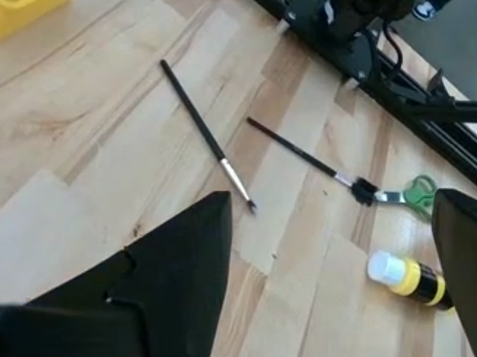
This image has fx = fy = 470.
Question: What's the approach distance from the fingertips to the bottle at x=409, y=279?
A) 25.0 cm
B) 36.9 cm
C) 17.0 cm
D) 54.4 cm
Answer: A

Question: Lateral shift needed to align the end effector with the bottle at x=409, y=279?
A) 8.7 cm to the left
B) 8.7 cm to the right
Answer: B

